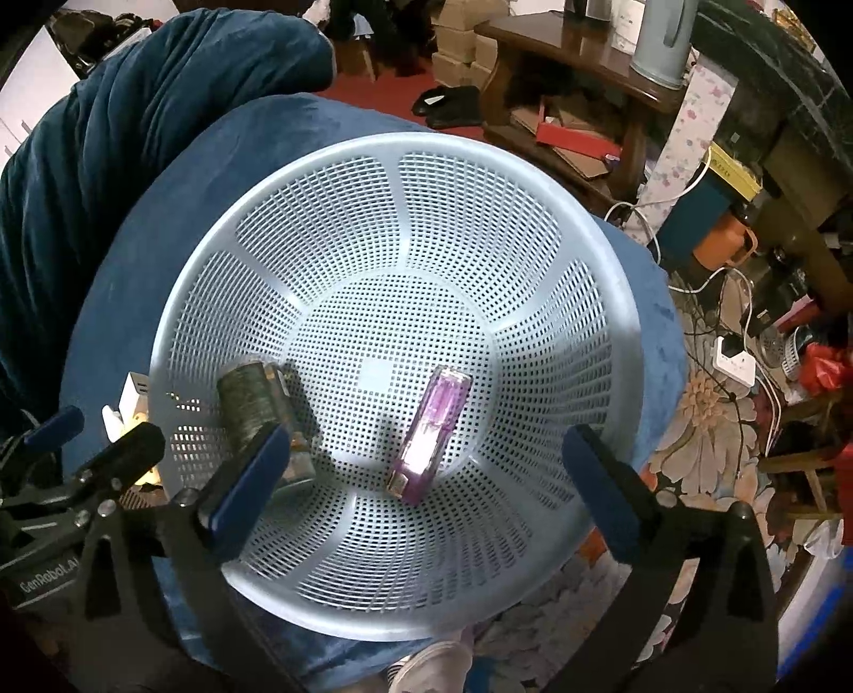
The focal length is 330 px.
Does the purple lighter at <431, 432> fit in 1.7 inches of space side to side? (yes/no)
yes
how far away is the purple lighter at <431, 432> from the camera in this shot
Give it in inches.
7 inches
